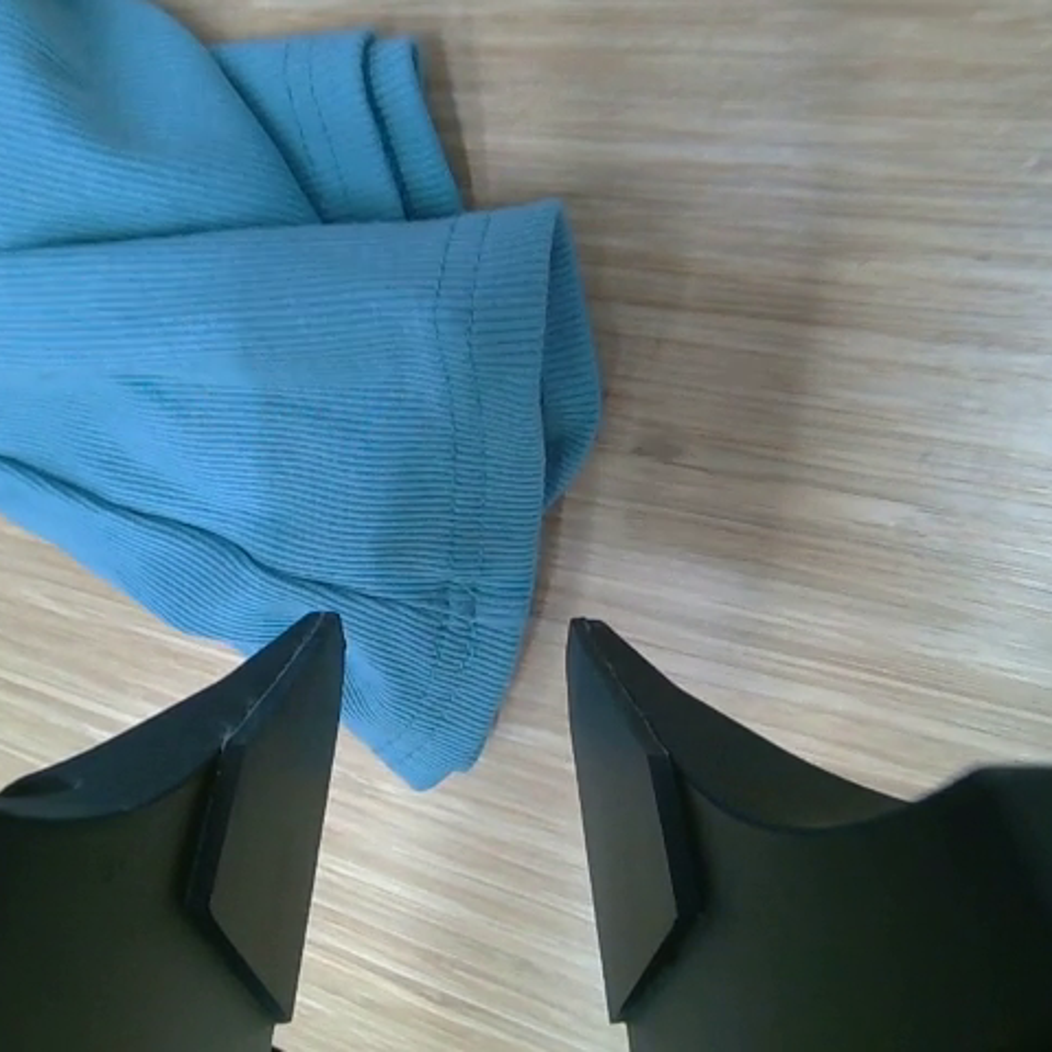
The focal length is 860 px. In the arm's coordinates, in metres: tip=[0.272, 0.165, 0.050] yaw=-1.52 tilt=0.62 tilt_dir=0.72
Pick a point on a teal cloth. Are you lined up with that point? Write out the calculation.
Teal cloth: at (163, 294)
Where the gripper would land if lowered straight down: (495, 579)
Gap right in the image ≈ -0.055 m
Gap up in the image ≈ 0.053 m
Image right, in the arm's axes = (cos(yaw), sin(yaw)) = (cos(-1.52), sin(-1.52)) = (0.051, -0.999)
Image up, in the arm's axes = (-sin(yaw), cos(yaw)) = (0.999, 0.051)
Move = gap right * image right + gap up * image up = -0.055 * (0.051, -0.999) + 0.053 * (0.999, 0.051) = (0.050, 0.058) m
Target = tip + move = (0.272, 0.165) + (0.050, 0.058) = (0.322, 0.223) m
Length of the move = sqrt(0.050^2 + 0.058^2) = 0.077 m
Lined up (within 0.02 m)? 0.077 >= 0.02, so no
